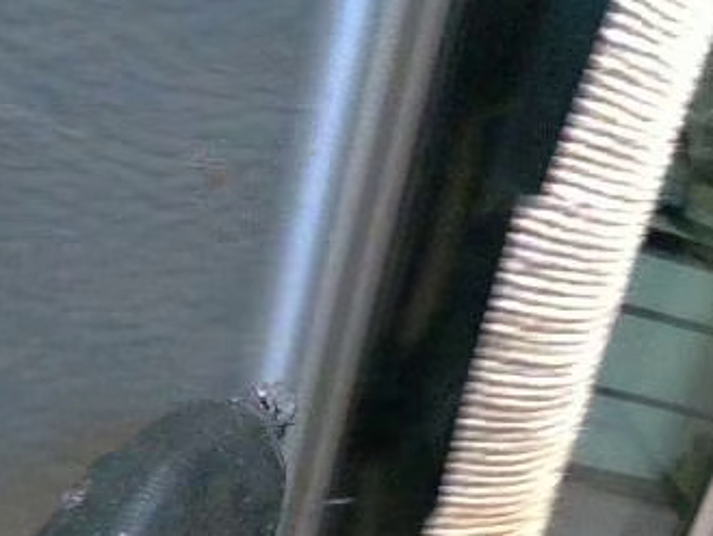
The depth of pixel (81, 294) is 11 centimeters.
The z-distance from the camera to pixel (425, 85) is 11 centimeters.
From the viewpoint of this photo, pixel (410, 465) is 12 centimeters away.
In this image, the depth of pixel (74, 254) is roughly 10 centimeters.
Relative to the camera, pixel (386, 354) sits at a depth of 12 centimeters.
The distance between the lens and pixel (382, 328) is 12 centimeters.
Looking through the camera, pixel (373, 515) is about 12 centimeters away.
